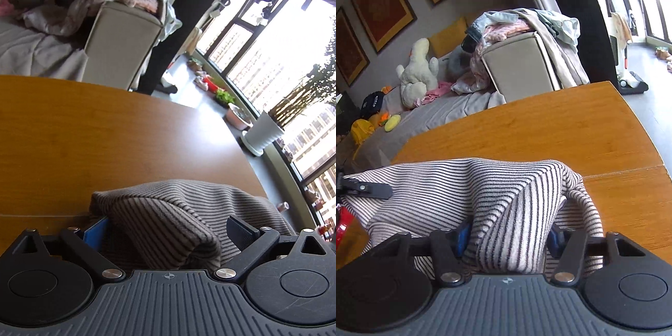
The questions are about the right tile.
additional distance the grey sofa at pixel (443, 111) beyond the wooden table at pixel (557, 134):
689 millimeters
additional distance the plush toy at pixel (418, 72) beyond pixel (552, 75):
602 millimeters
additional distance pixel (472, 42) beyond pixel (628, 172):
548 millimeters
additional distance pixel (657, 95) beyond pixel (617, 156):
905 millimeters
